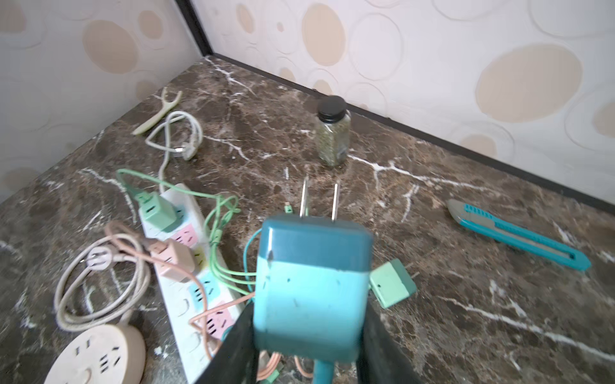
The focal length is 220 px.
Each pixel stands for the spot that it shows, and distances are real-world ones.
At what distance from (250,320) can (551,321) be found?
350mm

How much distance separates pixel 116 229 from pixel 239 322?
433mm

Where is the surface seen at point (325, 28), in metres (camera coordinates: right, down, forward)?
(0.035, -0.291, 0.415)

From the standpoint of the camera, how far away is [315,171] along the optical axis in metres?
0.387

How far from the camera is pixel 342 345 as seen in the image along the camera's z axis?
0.076 meters

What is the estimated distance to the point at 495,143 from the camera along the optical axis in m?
0.364

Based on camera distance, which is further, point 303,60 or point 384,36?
point 303,60

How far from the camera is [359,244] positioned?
76 millimetres

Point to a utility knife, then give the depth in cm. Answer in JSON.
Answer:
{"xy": [516, 233], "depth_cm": 28.4}

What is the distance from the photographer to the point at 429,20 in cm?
31.1

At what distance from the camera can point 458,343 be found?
0.243 meters

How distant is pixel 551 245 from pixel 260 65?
669 millimetres

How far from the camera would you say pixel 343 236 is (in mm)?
76

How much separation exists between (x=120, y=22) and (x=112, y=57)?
0.080 meters

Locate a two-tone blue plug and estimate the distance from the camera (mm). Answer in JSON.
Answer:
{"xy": [312, 282], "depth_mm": 76}

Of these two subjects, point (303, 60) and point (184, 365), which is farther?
point (303, 60)

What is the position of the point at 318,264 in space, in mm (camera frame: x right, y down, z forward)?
(4, 24, 76)

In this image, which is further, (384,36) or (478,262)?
(384,36)

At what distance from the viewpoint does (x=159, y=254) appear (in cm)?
26.1
